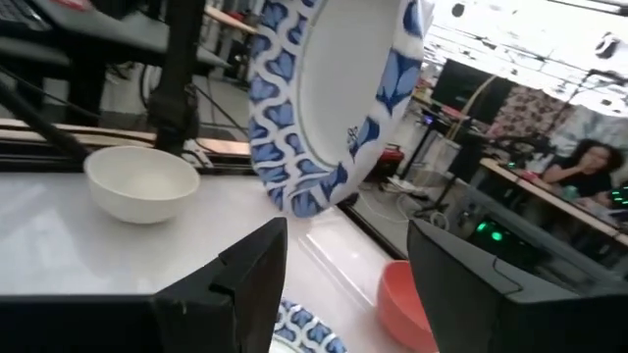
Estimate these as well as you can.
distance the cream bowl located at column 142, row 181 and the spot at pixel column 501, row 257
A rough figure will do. About 2.6 metres, straight-line.
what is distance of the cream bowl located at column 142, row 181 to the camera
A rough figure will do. Maybe 0.5 metres.
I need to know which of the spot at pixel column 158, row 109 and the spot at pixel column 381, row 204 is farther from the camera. The spot at pixel column 381, row 204 lies farther out.
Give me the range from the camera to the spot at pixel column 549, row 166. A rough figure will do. The camera is 2.9 metres from the spot at pixel column 549, row 166.
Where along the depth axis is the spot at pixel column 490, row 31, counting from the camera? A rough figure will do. The spot at pixel column 490, row 31 sits about 3.4 metres away.
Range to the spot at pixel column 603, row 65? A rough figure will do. 2.8 metres.
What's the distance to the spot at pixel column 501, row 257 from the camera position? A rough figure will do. I'd say 2.4 metres.
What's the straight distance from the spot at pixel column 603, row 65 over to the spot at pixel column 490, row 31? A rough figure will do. Roughly 1.1 metres in a straight line.
